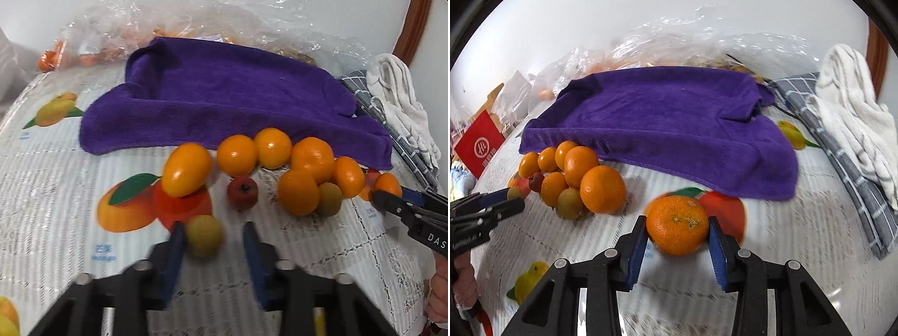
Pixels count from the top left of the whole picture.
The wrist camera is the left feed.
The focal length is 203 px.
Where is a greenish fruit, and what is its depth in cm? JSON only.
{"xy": [204, 236], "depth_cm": 11.0}
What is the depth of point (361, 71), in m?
0.358
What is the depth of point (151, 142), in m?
0.164
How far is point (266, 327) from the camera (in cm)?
9.5
